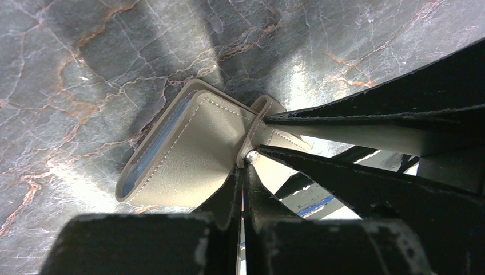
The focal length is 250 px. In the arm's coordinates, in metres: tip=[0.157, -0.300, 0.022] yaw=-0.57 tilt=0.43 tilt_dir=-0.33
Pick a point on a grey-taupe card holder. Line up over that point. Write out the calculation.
Grey-taupe card holder: at (183, 154)
Spot straight below the gripper: (232, 149)
Offset right in the picture: about -0.031 m
Offset up in the picture: about 0.025 m (measured parallel to the ground, though from here the point appears below the landing spot)
Picture right, in the arm's axes = (cos(yaw), sin(yaw)) = (cos(-0.57), sin(-0.57)) = (0.842, -0.540)
Picture up, in the arm's axes = (-sin(yaw), cos(yaw)) = (0.540, 0.842)
Move = offset right * picture right + offset up * picture up = -0.031 * (0.842, -0.540) + 0.025 * (0.540, 0.842) = (-0.013, 0.038) m
Goal = tip + move = (0.157, -0.300) + (-0.013, 0.038) = (0.144, -0.262) m
Distance to move = sqrt((-0.013)^2 + 0.038^2) = 0.040 m
Lined up already (within 0.02 m)? 0.040 >= 0.02, so no
